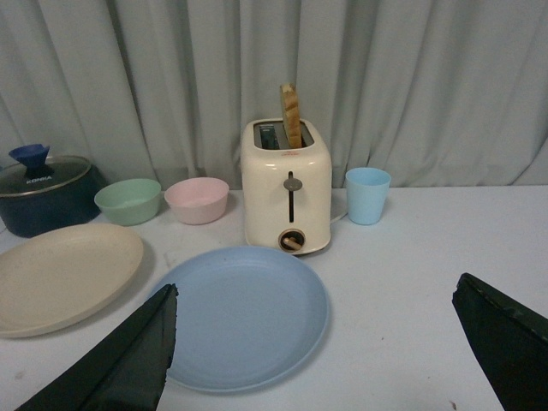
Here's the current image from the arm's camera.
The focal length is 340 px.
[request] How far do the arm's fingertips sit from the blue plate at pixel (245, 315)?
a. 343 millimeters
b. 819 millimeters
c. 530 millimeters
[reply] a.
